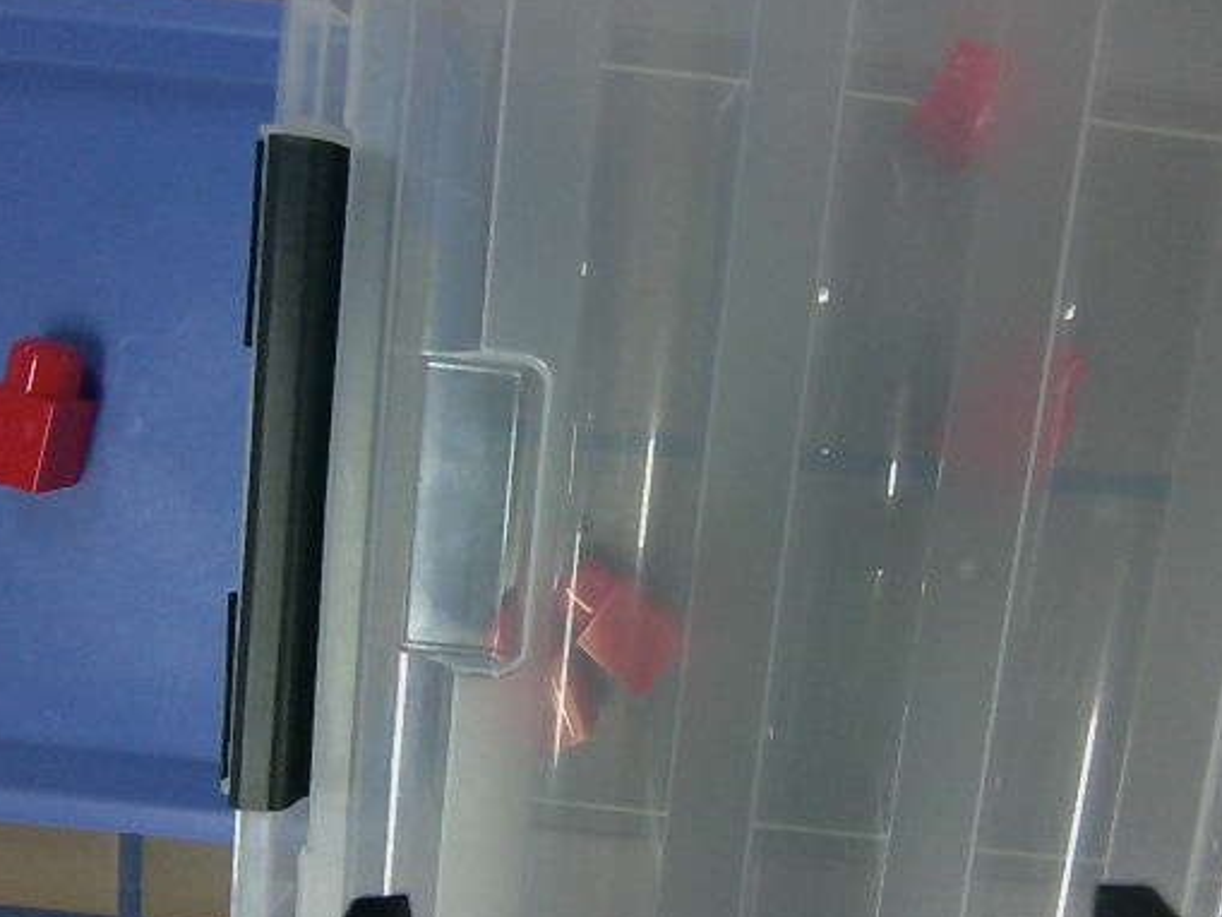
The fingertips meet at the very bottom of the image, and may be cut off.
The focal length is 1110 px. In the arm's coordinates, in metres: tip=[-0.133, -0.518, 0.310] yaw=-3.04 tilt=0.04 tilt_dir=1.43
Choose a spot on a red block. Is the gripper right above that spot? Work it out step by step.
Red block: pixel (32, 426)
Going straight down, the gripper lands at: (697, 543)
Gap right in the image ≈ -0.259 m
Gap up in the image ≈ 0.054 m
Image right, in the arm's axes = (cos(yaw), sin(yaw)) = (cos(-3.04), sin(-3.04)) = (-0.995, -0.101)
Image up, in the arm's axes = (-sin(yaw), cos(yaw)) = (0.101, -0.995)
Move = gap right · image right + gap up · image up = -0.259 · (-0.995, -0.101) + 0.054 · (0.101, -0.995) = (0.263, -0.028) m
Goal = tip + move = (-0.133, -0.518) + (0.263, -0.028) = (0.130, -0.546) m
Distance to move = √(0.263² + (-0.028)²) = 0.264 m
Lined up (within 0.02 m)? 0.264 ≥ 0.02, so no
